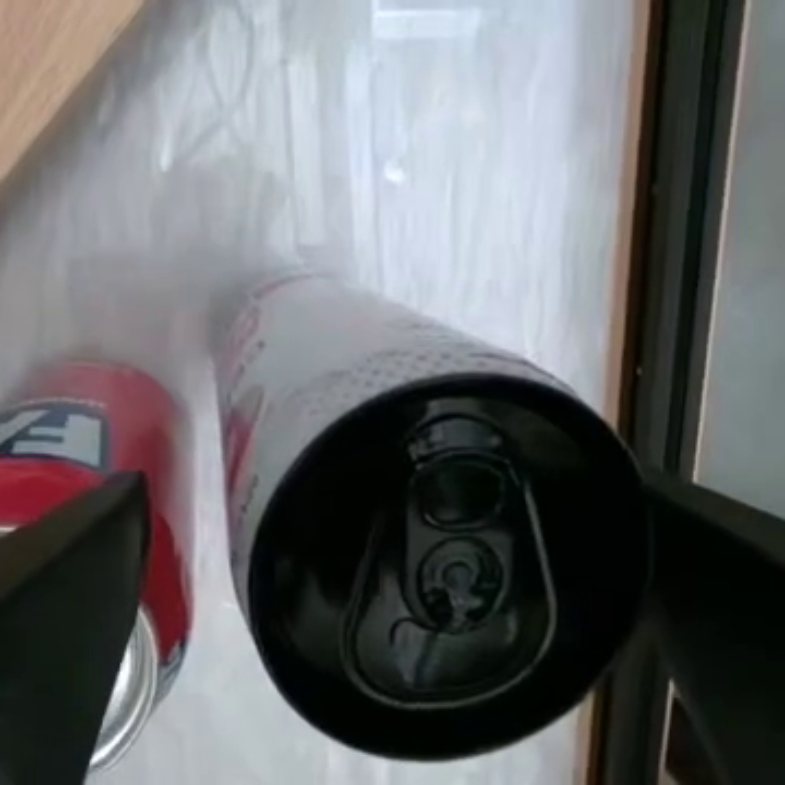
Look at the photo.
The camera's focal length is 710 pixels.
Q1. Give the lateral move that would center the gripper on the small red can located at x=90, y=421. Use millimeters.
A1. Approximately 61mm to the left.

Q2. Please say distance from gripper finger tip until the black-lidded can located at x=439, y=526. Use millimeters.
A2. It's 17mm.

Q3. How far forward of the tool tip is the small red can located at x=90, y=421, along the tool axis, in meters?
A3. Roughly 0.053m.

